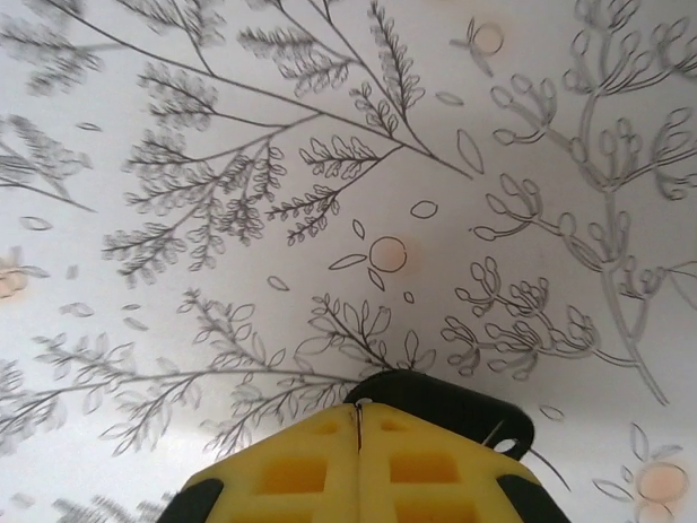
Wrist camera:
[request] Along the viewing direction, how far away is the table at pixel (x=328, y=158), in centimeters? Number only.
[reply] 10.5
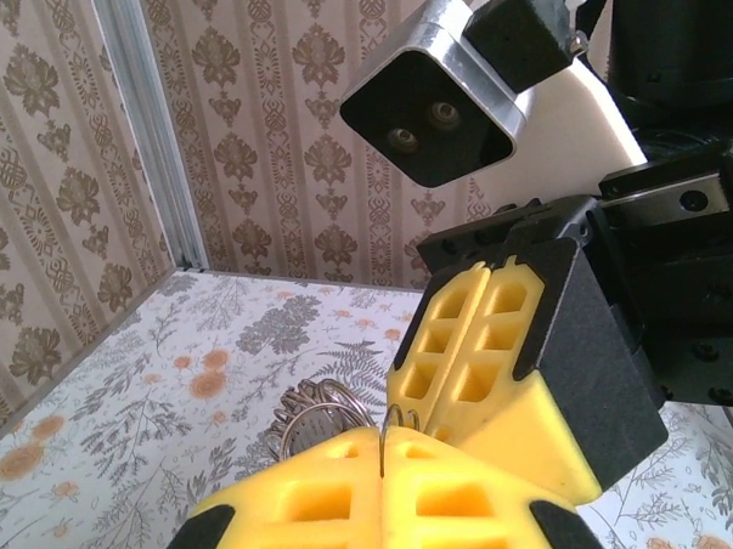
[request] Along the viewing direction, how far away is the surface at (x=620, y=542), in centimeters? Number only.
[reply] 35.9
